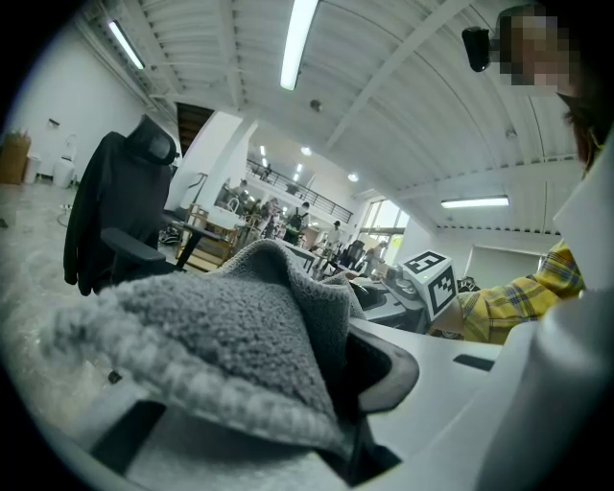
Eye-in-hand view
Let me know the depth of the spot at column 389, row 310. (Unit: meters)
I'd say 0.165 m.
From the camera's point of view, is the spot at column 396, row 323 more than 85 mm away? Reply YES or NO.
YES.
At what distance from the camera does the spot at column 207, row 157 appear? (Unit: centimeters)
Approximately 244.4 cm.
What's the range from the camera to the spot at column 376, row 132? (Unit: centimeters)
Roughly 181.8 cm.
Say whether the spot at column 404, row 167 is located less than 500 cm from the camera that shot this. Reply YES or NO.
YES.
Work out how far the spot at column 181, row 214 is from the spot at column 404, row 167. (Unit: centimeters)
Close to 434.2 cm.
